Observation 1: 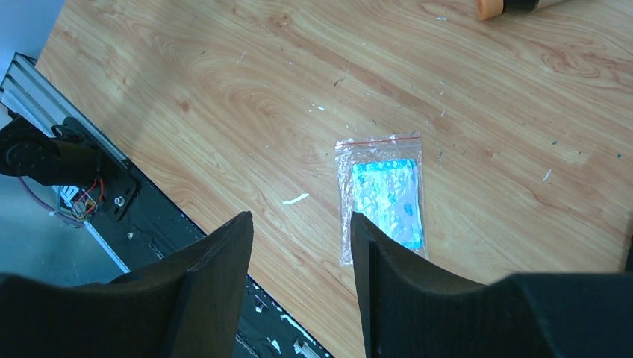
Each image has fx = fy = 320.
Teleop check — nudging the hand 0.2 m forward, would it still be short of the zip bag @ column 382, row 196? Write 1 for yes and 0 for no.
0
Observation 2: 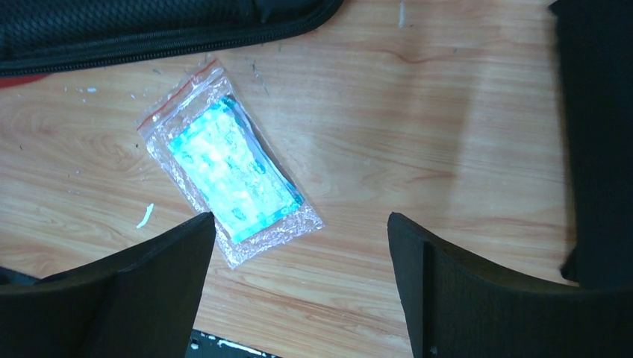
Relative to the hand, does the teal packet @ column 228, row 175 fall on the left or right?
Left
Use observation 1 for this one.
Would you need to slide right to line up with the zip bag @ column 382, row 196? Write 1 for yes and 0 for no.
1
